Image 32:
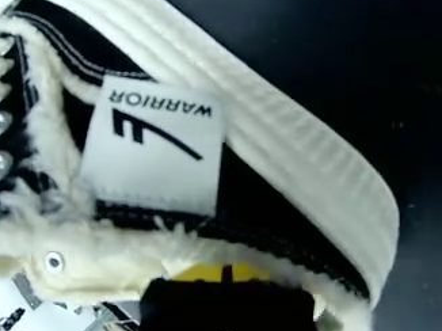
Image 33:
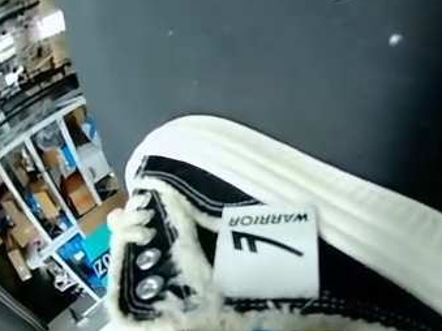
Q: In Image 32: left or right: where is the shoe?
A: left
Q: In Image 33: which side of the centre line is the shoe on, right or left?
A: right
